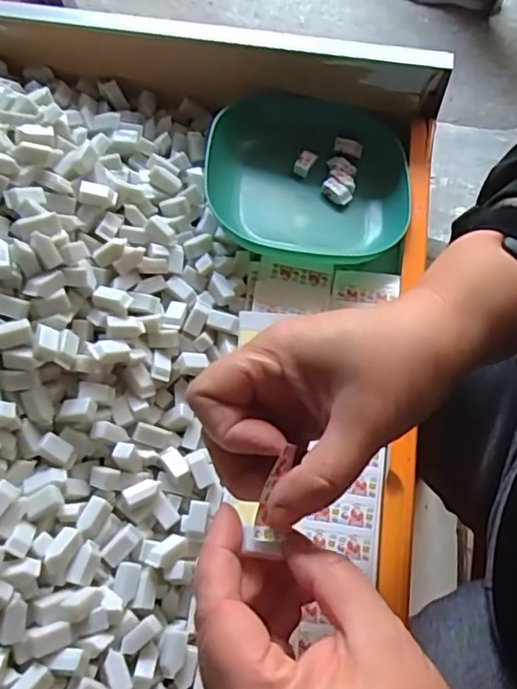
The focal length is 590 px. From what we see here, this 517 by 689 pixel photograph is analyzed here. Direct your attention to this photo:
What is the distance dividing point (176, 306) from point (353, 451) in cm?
19.2

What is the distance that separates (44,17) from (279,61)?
15.7cm

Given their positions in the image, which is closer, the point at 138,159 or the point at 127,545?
the point at 127,545

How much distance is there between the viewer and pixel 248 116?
0.42m

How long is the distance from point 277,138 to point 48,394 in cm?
23.6

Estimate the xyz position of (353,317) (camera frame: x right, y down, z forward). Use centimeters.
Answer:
(4.0, -1.1, 23.7)

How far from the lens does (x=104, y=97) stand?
43.7 centimetres

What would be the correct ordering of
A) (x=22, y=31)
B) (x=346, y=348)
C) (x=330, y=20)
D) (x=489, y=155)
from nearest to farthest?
(x=346, y=348)
(x=22, y=31)
(x=489, y=155)
(x=330, y=20)

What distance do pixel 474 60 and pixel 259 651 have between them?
132.9 cm

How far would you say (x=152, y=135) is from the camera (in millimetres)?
419

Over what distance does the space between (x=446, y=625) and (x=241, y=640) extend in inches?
10.62

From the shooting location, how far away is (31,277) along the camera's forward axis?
0.33 metres

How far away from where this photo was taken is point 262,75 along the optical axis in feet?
1.35

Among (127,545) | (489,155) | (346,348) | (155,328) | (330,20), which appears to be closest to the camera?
(346,348)

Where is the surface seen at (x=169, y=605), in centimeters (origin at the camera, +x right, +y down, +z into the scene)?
(-4.7, 14.3, 33.1)

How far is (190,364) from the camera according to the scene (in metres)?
0.36

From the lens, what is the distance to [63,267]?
338 mm

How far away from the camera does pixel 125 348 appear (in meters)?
0.34

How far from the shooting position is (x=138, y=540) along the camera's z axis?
32.6cm

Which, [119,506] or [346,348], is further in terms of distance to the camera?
[119,506]

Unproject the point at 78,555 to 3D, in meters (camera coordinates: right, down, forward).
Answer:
(-0.090, 0.107, 0.309)

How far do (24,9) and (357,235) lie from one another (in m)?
0.27

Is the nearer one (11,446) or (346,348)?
(346,348)
